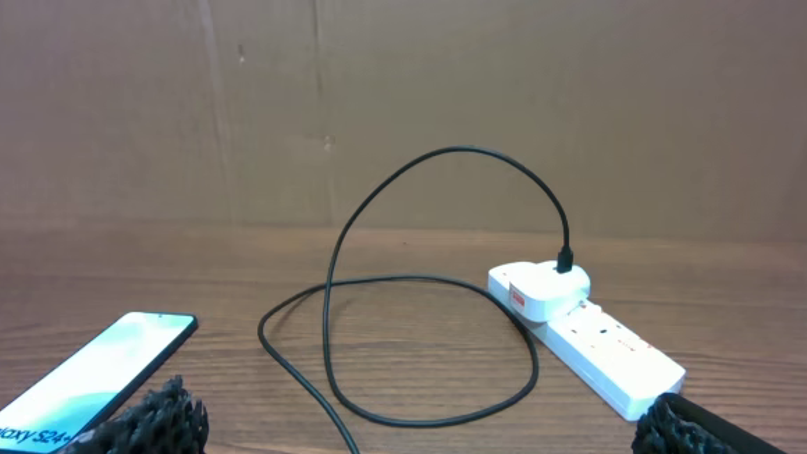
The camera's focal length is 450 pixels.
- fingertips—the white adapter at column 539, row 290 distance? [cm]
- 31.0 cm
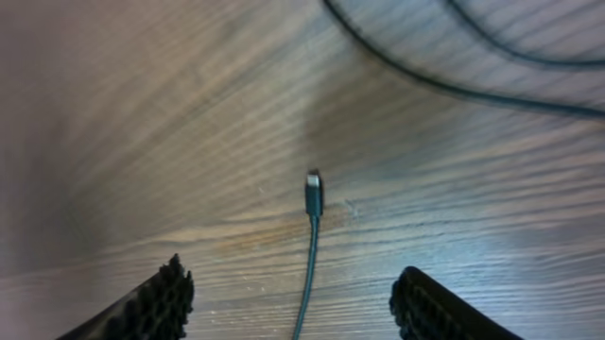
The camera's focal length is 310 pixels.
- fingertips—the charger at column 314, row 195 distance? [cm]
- 10.8 cm
